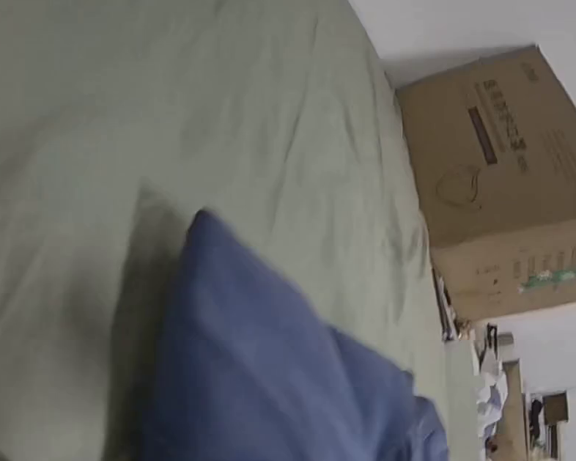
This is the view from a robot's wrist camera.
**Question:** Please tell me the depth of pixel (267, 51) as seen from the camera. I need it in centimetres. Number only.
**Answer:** 33.0

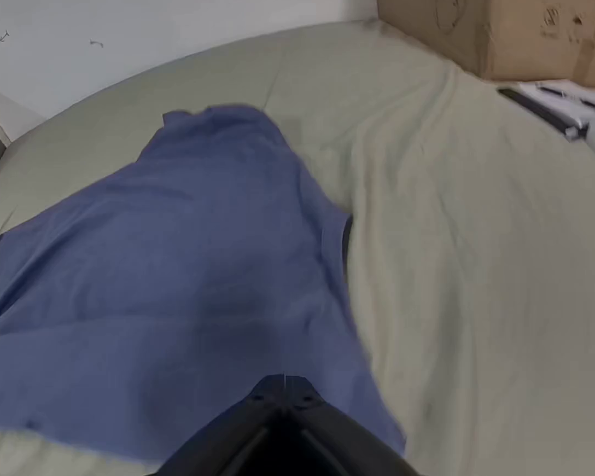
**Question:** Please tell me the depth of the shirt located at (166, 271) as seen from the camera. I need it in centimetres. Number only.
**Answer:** 27.0

